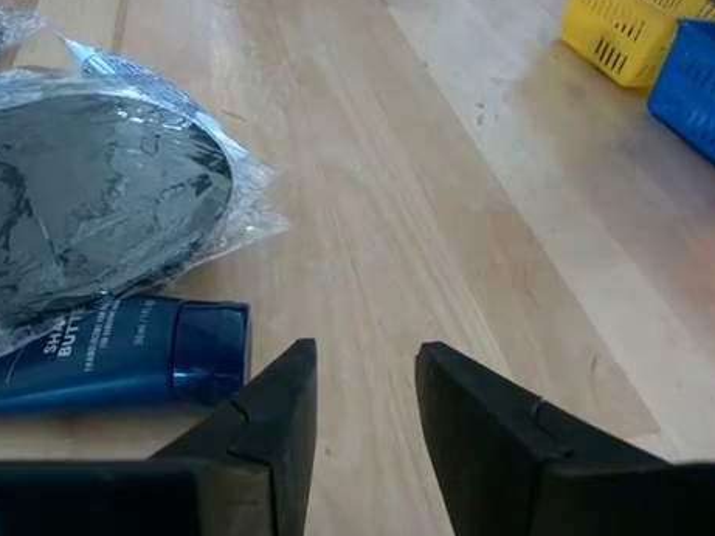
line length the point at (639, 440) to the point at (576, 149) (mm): 187
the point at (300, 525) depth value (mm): 83
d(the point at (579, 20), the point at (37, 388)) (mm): 444
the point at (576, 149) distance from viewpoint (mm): 308
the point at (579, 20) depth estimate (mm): 409
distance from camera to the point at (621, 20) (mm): 376
